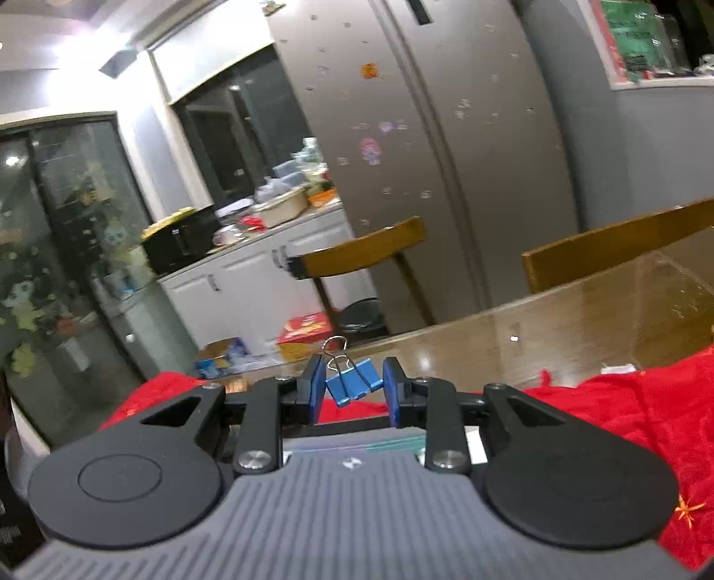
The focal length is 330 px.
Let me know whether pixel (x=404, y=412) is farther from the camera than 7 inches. nope
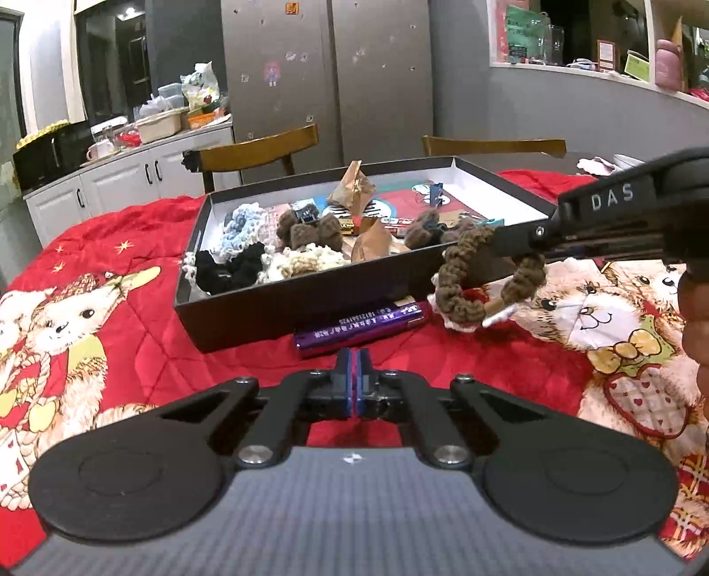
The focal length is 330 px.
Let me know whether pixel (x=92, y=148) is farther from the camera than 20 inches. yep
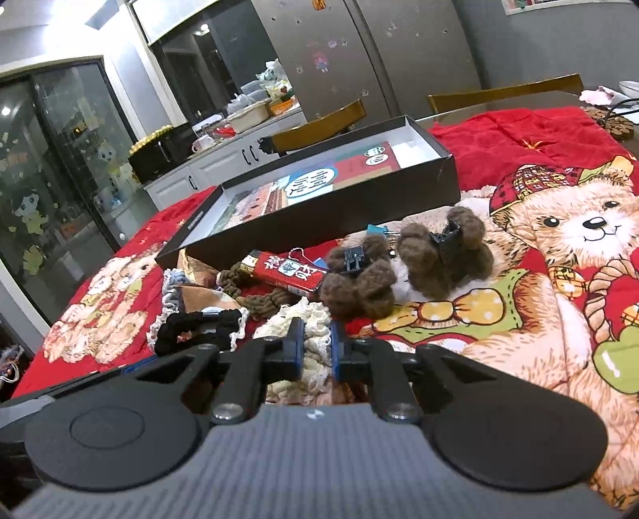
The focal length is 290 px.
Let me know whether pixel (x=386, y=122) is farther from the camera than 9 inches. yep
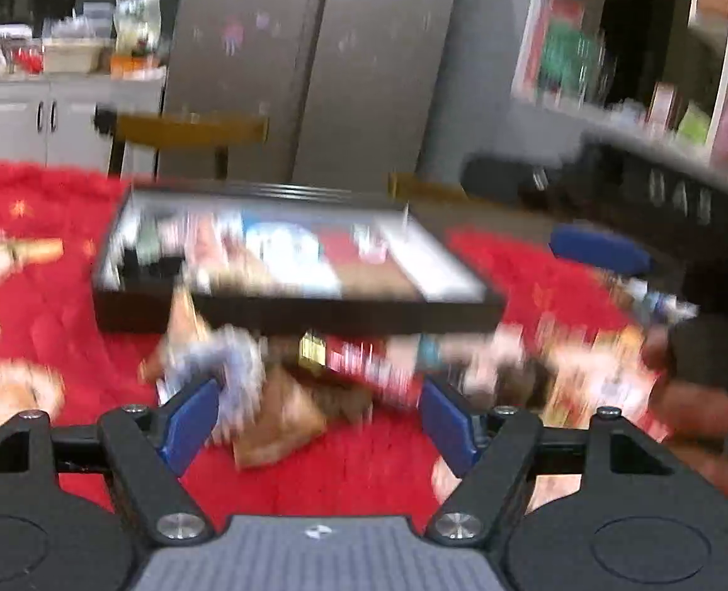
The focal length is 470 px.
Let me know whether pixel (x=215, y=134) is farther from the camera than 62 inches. nope
